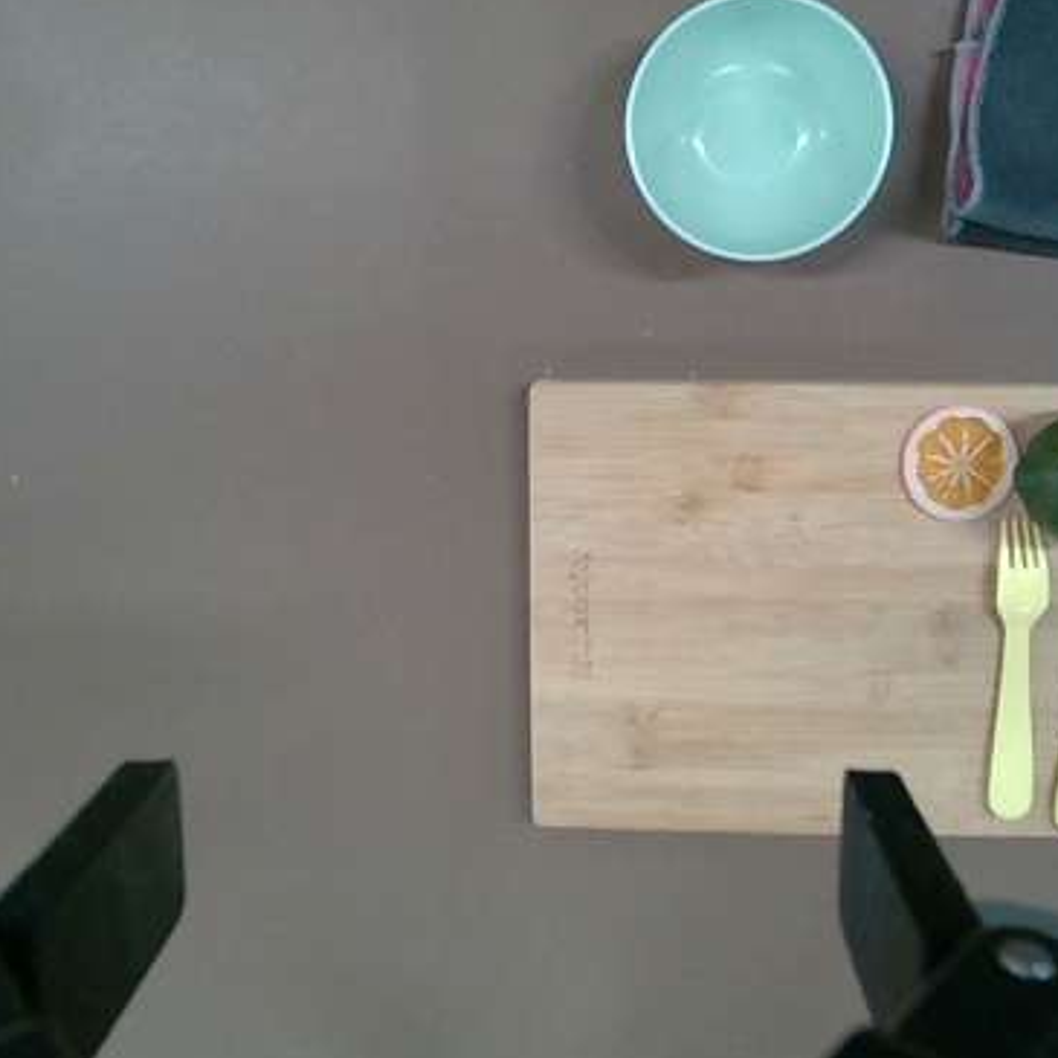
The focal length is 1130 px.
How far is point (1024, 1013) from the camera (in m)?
0.097
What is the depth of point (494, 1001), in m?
0.625
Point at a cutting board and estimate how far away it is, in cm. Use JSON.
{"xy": [757, 627], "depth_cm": 57.4}
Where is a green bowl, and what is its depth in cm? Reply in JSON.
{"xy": [757, 100], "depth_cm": 53.7}
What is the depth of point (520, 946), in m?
0.620
